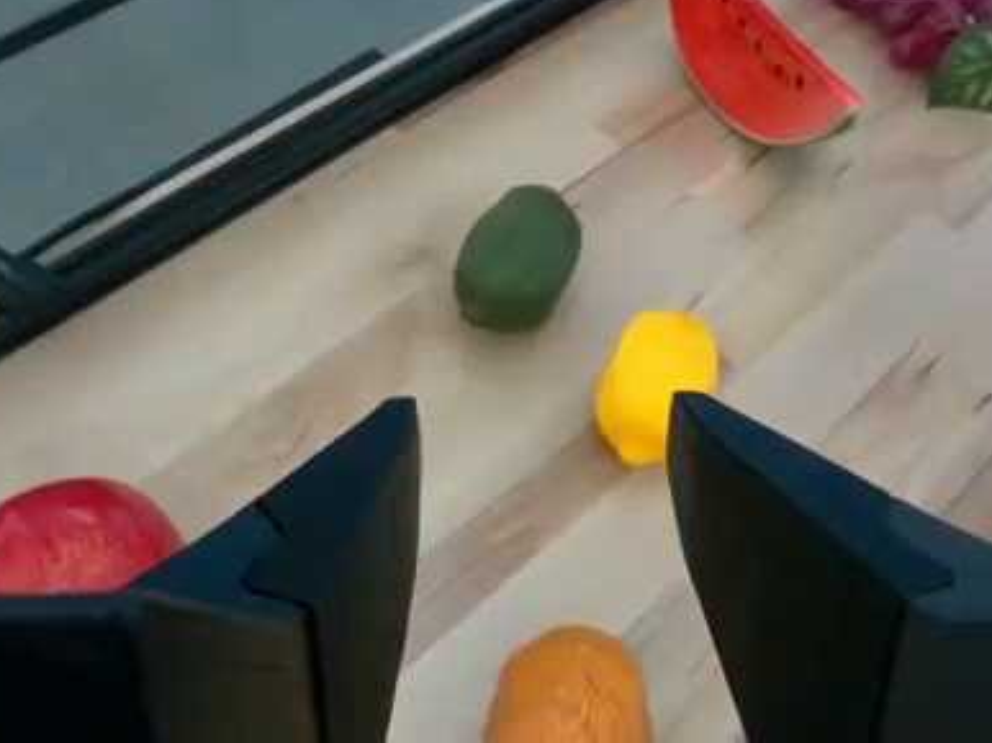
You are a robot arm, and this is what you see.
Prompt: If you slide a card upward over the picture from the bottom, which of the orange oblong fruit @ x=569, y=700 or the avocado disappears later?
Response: the avocado

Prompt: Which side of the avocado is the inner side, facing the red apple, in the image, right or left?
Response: left

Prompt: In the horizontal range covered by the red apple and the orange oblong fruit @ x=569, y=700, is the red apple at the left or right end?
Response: left

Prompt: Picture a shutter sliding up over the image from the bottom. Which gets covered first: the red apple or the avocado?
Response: the red apple

